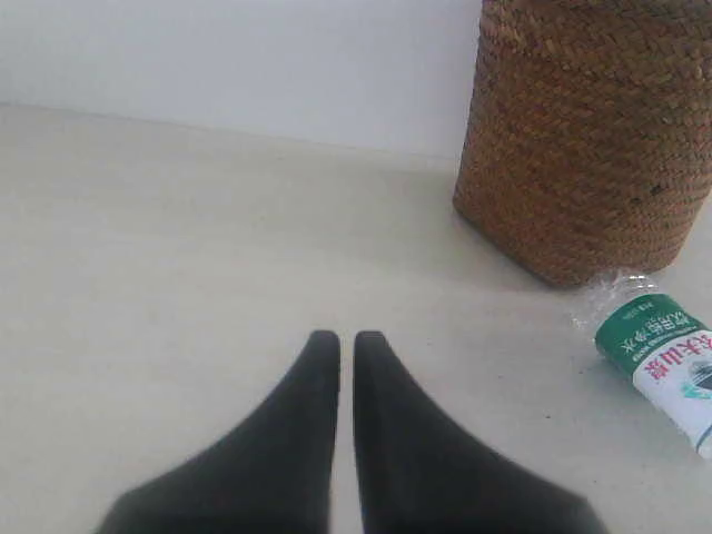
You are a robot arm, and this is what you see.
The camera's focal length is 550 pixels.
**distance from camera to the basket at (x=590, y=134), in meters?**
0.399

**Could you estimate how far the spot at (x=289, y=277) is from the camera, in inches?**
17.3

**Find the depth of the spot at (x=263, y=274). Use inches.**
17.4

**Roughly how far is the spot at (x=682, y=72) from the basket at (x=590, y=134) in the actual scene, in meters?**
0.068

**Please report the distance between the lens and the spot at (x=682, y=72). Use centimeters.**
34.8

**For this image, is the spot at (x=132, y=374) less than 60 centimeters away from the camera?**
Yes.

